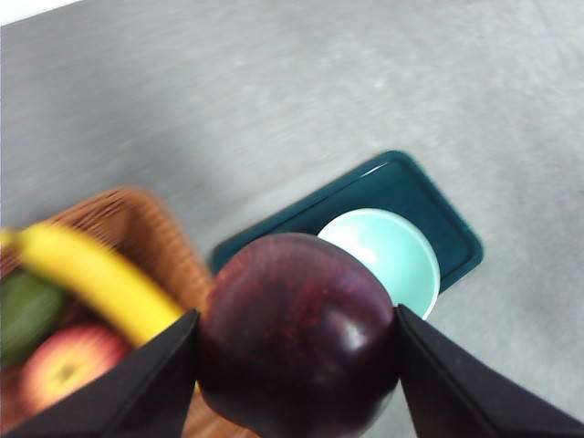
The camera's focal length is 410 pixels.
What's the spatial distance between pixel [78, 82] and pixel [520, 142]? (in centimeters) 54.0cm
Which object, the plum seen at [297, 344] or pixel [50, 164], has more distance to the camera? pixel [50, 164]
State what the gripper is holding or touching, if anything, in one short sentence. The gripper is holding a dark maroon, plum-like round fruit.
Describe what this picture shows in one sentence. A gripper holds a dark maroon round fruit above a grey surface, with a dark teal tray holding a pale mint round item and a brown container of fruit, including a banana, nearby.
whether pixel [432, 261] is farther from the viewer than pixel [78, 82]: no
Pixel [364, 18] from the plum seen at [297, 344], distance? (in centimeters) 57.5cm
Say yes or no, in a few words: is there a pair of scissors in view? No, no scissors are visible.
